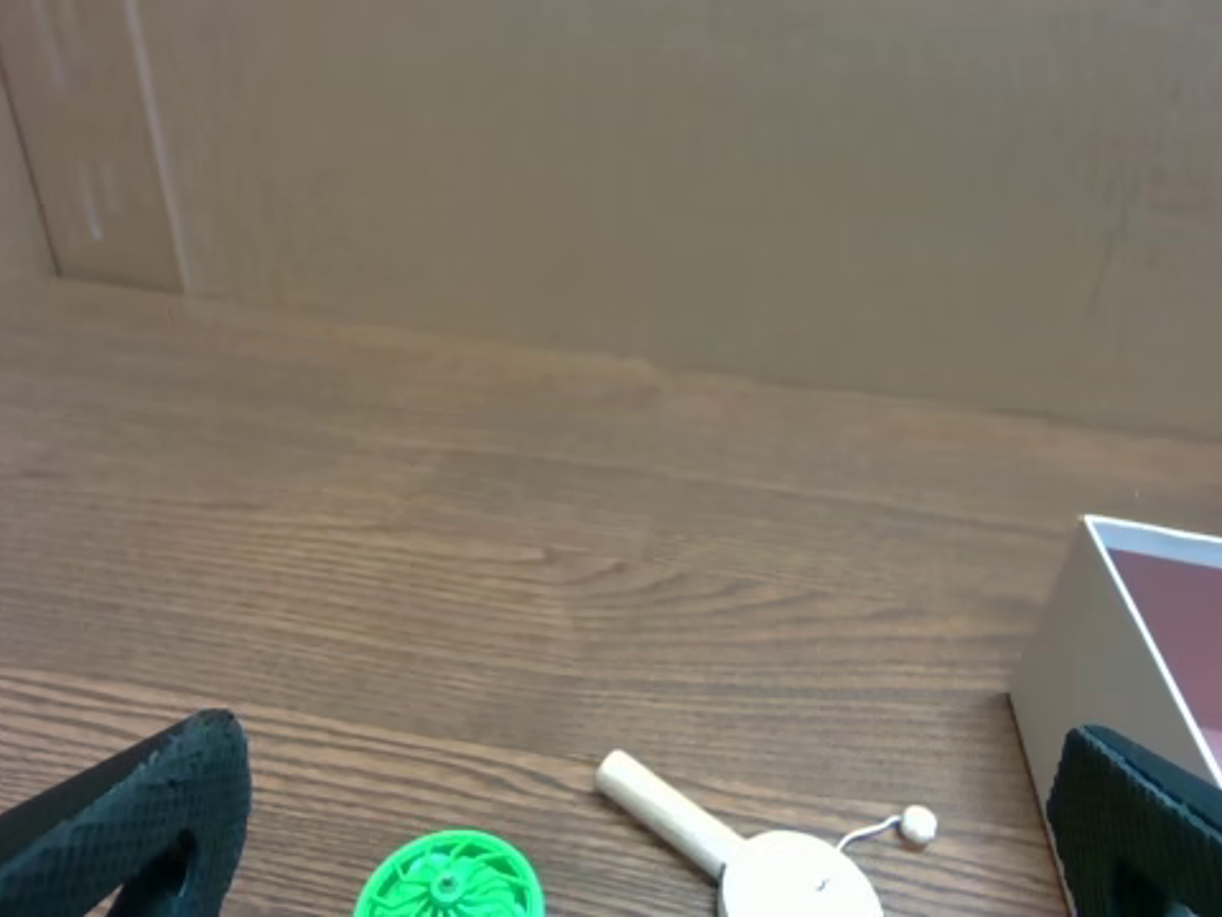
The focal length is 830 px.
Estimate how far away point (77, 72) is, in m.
0.561
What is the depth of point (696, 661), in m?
0.352
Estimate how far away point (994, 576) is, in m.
0.428
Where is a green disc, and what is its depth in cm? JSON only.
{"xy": [459, 874], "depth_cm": 23.3}
